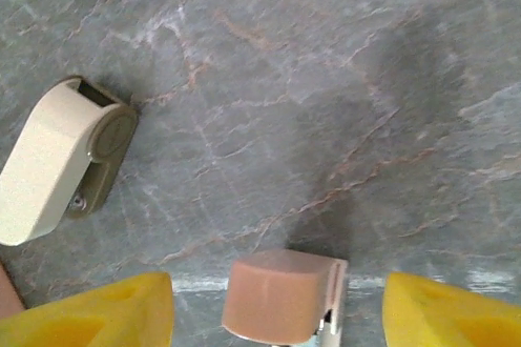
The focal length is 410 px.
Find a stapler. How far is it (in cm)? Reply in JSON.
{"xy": [59, 171], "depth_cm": 14.8}
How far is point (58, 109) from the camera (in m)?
0.149
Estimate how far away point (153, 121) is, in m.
0.173
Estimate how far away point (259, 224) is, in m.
0.168
